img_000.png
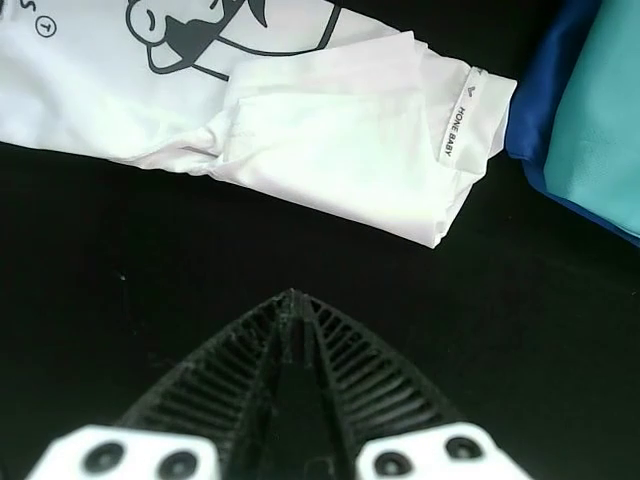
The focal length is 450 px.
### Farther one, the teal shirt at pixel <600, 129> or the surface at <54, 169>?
The surface at <54, 169>

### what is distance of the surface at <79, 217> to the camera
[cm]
27.4 cm

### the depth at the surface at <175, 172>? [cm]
25.6 cm

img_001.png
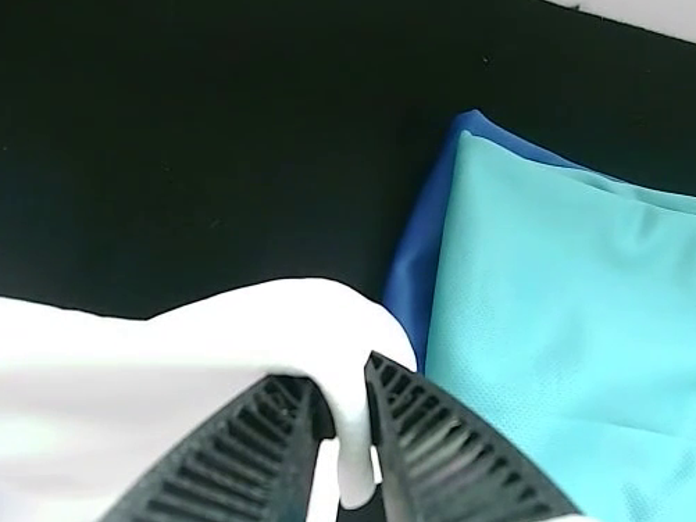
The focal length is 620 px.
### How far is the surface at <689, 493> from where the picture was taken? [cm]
22.4 cm

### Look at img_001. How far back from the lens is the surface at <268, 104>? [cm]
29.6 cm

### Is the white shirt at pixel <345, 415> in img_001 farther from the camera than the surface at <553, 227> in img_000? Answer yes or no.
No

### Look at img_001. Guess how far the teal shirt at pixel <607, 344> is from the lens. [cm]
23.6 cm

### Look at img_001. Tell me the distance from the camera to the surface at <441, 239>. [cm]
25.2 cm

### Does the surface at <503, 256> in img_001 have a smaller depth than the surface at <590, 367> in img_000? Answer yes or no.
Yes

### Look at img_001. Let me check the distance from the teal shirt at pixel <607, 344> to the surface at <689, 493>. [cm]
6.1 cm

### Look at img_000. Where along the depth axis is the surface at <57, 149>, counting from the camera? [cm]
26.2 cm

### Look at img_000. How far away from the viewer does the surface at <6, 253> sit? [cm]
27.5 cm

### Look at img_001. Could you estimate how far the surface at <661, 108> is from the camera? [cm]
33.2 cm

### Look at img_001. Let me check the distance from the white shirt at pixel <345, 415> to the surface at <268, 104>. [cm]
20.5 cm

